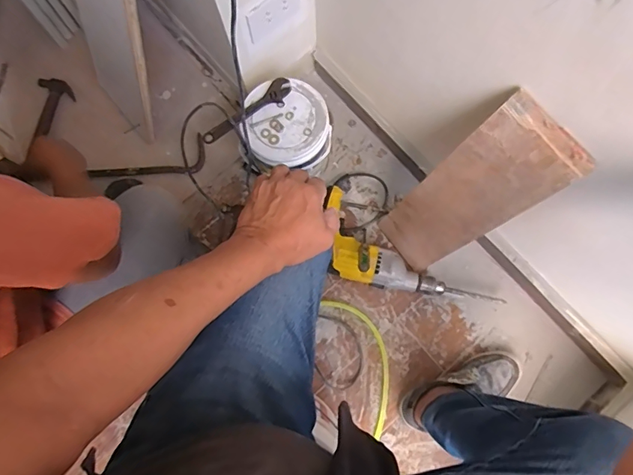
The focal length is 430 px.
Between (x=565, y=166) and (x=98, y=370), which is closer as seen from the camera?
(x=98, y=370)

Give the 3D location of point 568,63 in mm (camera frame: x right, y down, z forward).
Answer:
(278, -193, 471)

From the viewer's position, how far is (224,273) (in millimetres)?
415

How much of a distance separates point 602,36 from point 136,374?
0.521 metres

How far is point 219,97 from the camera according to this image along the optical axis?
103.3 cm

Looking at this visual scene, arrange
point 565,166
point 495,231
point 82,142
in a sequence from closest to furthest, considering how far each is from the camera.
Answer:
point 565,166, point 495,231, point 82,142

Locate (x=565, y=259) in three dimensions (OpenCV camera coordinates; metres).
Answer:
(0.460, 0.040, 0.804)

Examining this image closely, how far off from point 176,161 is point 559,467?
0.949m

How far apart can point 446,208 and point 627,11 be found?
420 mm

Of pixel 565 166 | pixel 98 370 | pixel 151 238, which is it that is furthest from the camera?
pixel 151 238

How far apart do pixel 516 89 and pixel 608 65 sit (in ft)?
0.421

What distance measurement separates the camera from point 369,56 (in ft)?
2.810

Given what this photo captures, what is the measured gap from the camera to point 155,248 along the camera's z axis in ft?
2.249

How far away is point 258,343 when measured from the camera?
482mm

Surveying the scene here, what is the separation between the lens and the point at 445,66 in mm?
670

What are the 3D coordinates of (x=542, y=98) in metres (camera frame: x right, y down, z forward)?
(0.283, -0.175, 0.537)

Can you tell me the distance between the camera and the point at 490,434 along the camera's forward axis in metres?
0.599

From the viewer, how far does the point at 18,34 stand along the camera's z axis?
0.998 meters

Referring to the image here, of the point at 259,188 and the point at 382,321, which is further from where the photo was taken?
the point at 382,321

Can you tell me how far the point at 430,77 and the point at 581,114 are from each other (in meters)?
0.279

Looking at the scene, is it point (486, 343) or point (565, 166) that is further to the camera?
point (486, 343)

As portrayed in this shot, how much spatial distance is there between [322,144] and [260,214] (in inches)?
15.62

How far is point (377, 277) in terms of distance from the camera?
35.58 inches
